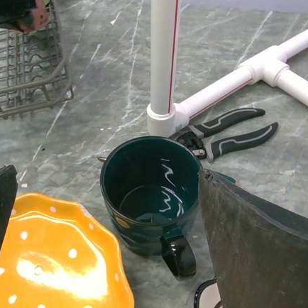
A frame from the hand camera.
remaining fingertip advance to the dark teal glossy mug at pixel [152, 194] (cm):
9
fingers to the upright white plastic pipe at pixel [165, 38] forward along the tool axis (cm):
16
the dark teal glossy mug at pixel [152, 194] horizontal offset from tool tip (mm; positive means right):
44
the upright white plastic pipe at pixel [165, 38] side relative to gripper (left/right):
right
